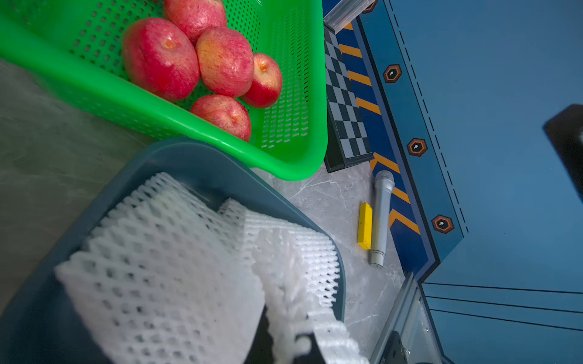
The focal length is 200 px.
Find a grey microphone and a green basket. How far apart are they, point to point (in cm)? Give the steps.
Grey microphone: at (383, 180), depth ≈ 50.6 cm
Green basket: at (61, 37), depth ≈ 16.2 cm
Offset in the image plane ≈ 43.7 cm
Depth offset = 50.6 - 16.2 = 34.4 cm
Distance = sqrt(offset in the image plane^2 + depth offset^2) = sqrt(43.7^2 + 34.4^2) = 55.6 cm
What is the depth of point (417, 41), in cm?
50.1
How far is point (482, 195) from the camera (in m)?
0.472
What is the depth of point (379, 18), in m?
0.547
